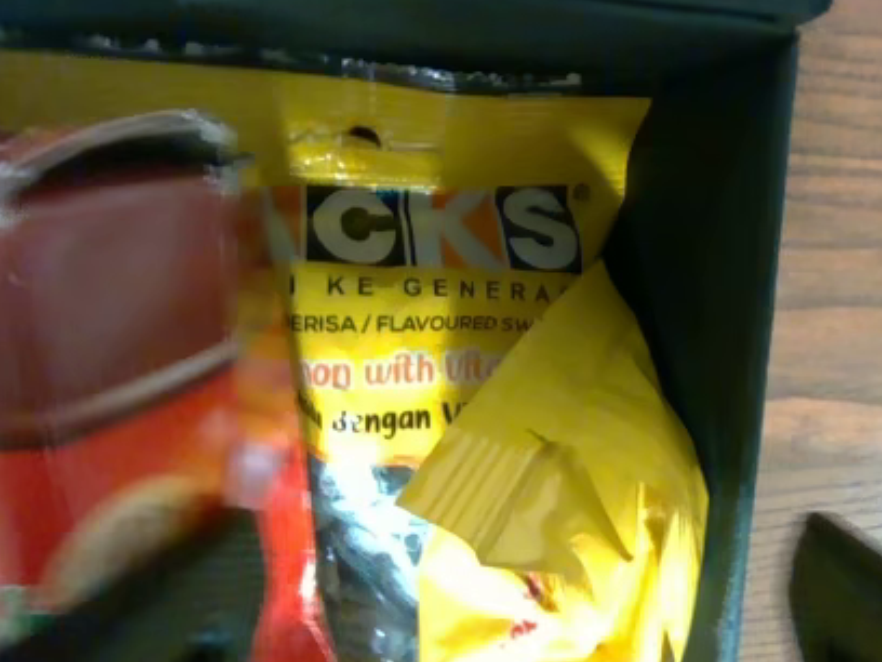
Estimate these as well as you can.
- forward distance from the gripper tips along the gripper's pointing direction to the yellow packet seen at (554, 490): 1.2 cm
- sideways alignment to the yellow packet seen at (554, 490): 0.6 cm right
